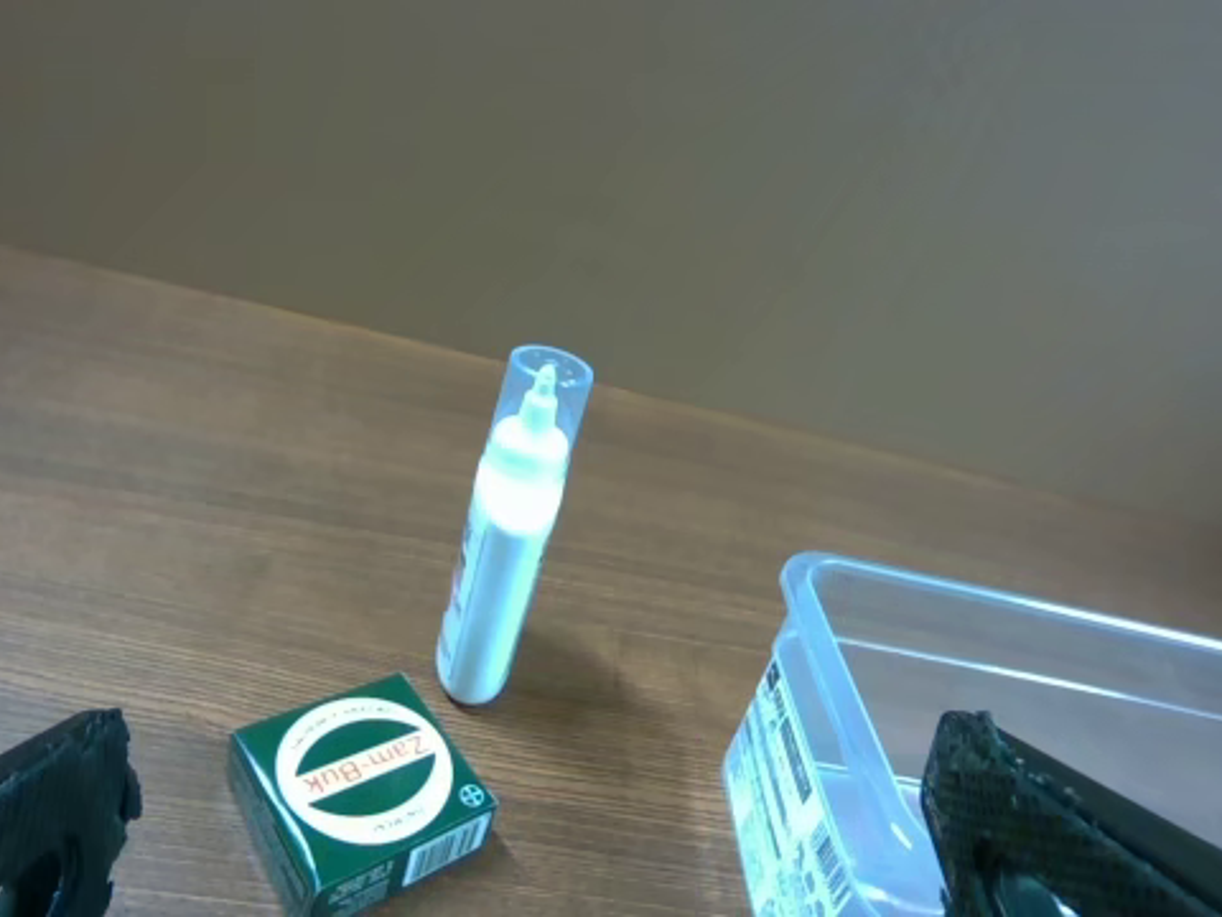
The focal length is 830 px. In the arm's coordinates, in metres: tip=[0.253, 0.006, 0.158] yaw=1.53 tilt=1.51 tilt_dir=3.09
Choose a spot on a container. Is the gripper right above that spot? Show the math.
Container: at (1197, 722)
Going straight down, the gripper lands: below the picture
Gap right in the picture ≈ 0.288 m
Gap up in the picture ≈ 0.159 m
Picture right, in the arm's axes = (cos(yaw), sin(yaw)) = (cos(1.53), sin(1.53)) = (0.041, 0.999)
Picture up, in the arm's axes = (-sin(yaw), cos(yaw)) = (-0.999, 0.041)
Move = gap right * picture right + gap up * picture up = 0.288 * (0.041, 0.999) + 0.159 * (-0.999, 0.041) = (-0.147, 0.294) m
Goal = tip + move = (0.253, 0.006) + (-0.147, 0.294) = (0.106, 0.300) m
Length of the move = sqrt((-0.147)^2 + 0.294^2) = 0.329 m
Lined up (within 0.02 m)? 0.329 >= 0.02, so no
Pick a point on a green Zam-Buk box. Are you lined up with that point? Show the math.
Green Zam-Buk box: at (365, 801)
Going straight down, the gripper lands: below the picture
Gap right in the picture ≈ -0.016 m
Gap up in the picture ≈ 0.102 m
Picture right, in the arm's axes = (cos(yaw), sin(yaw)) = (cos(1.53), sin(1.53)) = (0.041, 0.999)
Picture up, in the arm's axes = (-sin(yaw), cos(yaw)) = (-0.999, 0.041)
Move = gap right * picture right + gap up * picture up = -0.016 * (0.041, 0.999) + 0.102 * (-0.999, 0.041) = (-0.103, -0.012) m
Goal = tip + move = (0.253, 0.006) + (-0.103, -0.012) = (0.150, -0.006) m
Length of the move = sqrt((-0.103)^2 + (-0.012)^2) = 0.104 m
Lined up (within 0.02 m)? 0.104 >= 0.02, so no
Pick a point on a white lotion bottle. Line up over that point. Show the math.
White lotion bottle: at (540, 398)
Going straight down, the gripper lands: below the picture
Gap right in the picture ≈ 0.012 m
Gap up in the picture ≈ 0.191 m
Picture right, in the arm's axes = (cos(yaw), sin(yaw)) = (cos(1.53), sin(1.53)) = (0.041, 0.999)
Picture up, in the arm's axes = (-sin(yaw), cos(yaw)) = (-0.999, 0.041)
Move = gap right * picture right + gap up * picture up = 0.012 * (0.041, 0.999) + 0.191 * (-0.999, 0.041) = (-0.190, 0.020) m
Goal = tip + move = (0.253, 0.006) + (-0.190, 0.020) = (0.063, 0.026) m
Length of the move = sqrt((-0.190)^2 + 0.020^2) = 0.191 m
Lined up to begin with (within 0.02 m)? 0.191 >= 0.02, so no
